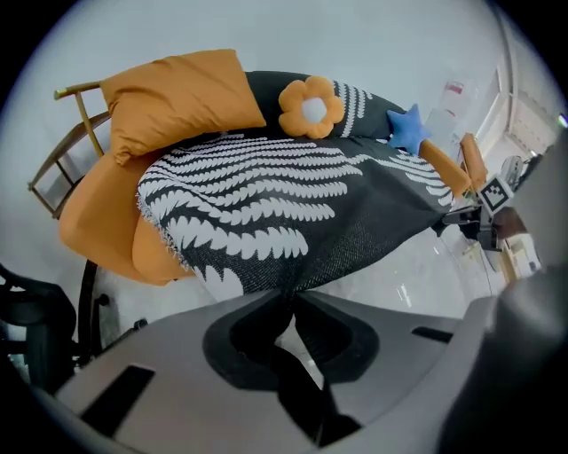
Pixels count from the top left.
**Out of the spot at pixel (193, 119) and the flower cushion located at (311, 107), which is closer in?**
The spot at pixel (193, 119)

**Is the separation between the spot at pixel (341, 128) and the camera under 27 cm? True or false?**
False

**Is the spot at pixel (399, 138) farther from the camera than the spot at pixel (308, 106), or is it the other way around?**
The spot at pixel (399, 138)

